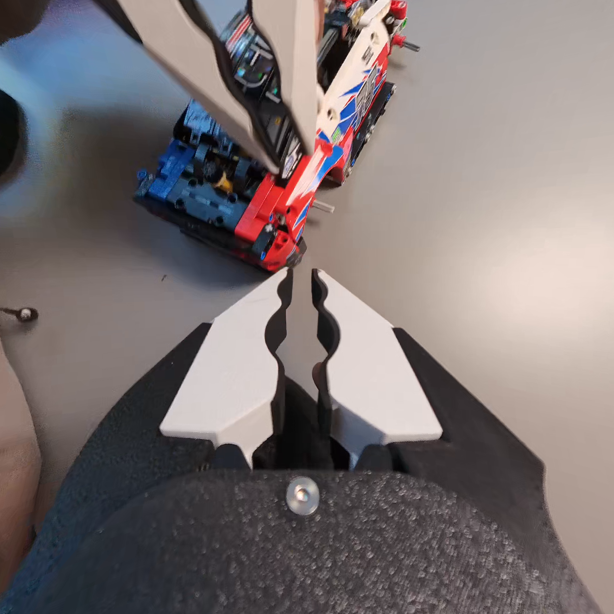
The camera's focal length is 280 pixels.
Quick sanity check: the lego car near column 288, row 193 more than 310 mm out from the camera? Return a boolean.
False
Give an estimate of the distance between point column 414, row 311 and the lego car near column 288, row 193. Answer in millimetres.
Roughly 112 mm in a straight line.
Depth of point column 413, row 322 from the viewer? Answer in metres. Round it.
It's roughly 0.19 m from the lens.
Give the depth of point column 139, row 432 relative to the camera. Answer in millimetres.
Somewhere near 64 mm.
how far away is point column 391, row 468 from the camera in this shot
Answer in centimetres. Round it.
About 6 cm.
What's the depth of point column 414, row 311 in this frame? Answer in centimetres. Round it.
Roughly 19 cm from the viewpoint.
